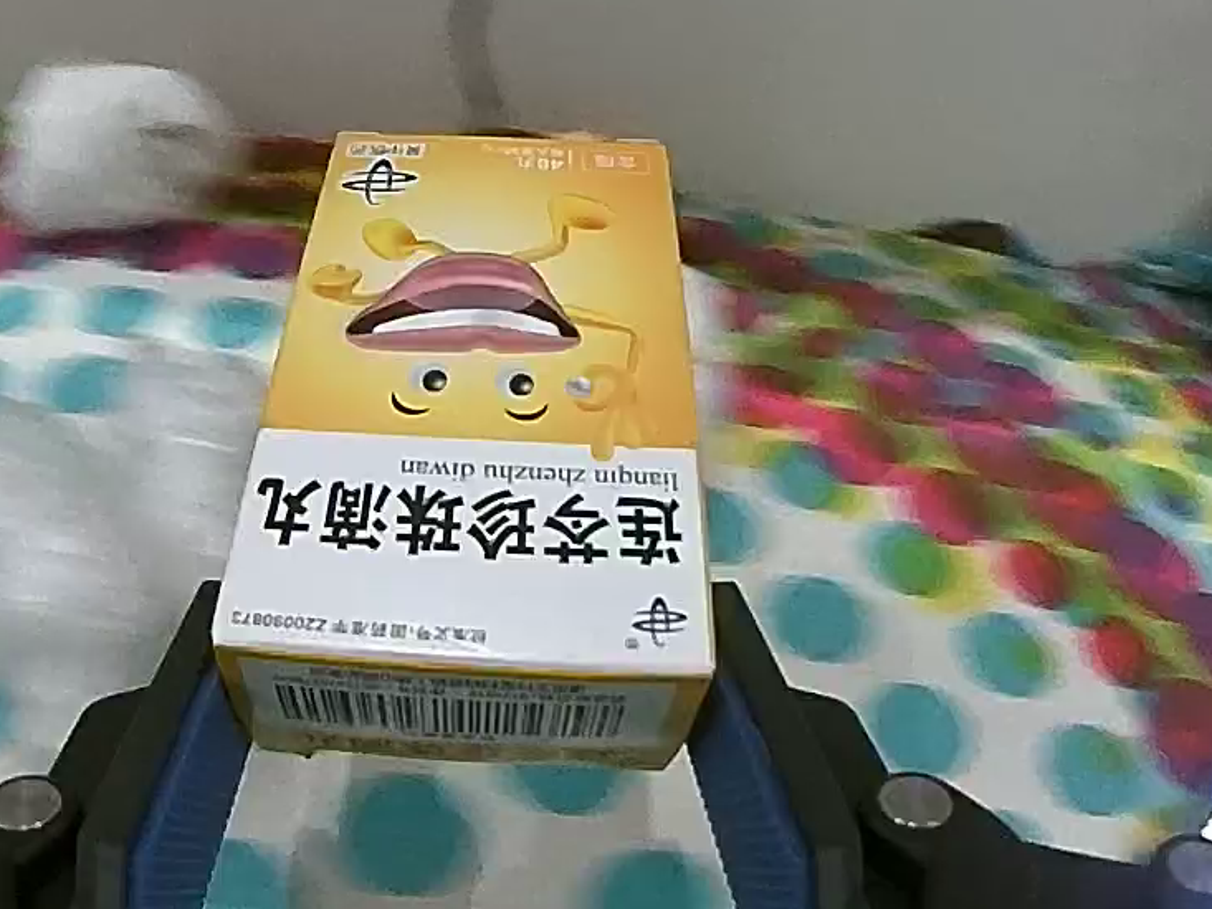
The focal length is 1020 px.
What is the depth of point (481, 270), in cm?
12.7
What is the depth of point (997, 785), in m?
0.168
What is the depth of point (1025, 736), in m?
0.177
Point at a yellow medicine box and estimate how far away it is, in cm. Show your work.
Position in the image: (472, 417)
Opposite edges: (260, 435), (698, 458)
Span in the image = √((698 − 260)² + (458 − 435)²) = 439 px
Real span ≈ 4.8 cm
Distance from the camera = focal length × real span ÷ span in the image = 1020 × 4.8 ÷ 439 = 11.2 cm
